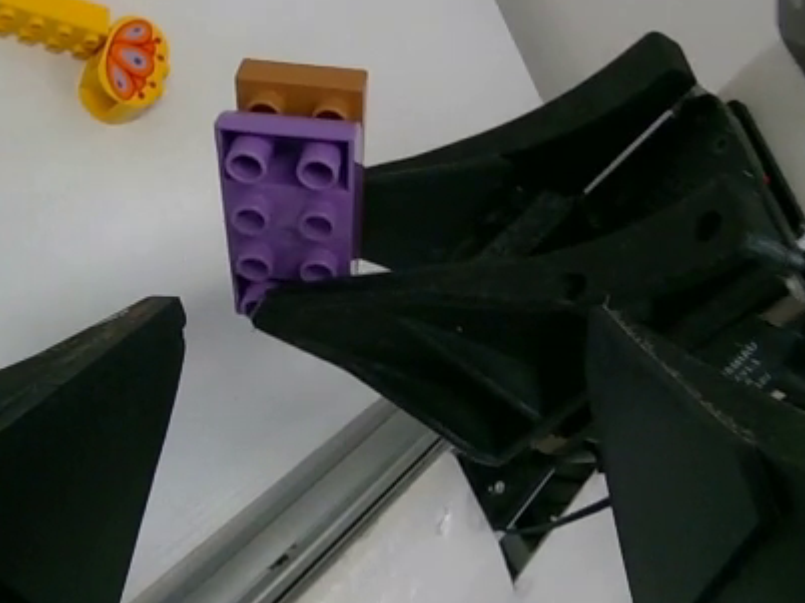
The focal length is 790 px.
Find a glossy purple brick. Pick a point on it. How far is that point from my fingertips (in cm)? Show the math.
Where the fingertips would meet: pixel (378, 319), depth ≈ 14.9 cm
Glossy purple brick: pixel (287, 169), depth ≈ 18.3 cm
Ahead = object depth − fingertip depth = 18.3 − 14.9 = 3.4 cm
Right of the fingertips ≈ -2.3 cm
Down from the fingertips ≈ -3.1 cm
Straight-line distance = √(ahead² + right² + down²) = √(3.4² + (-2.3)² + (-3.1)²) = 5.1 cm
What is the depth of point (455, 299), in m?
0.190
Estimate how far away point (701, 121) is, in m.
0.205
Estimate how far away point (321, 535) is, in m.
0.527
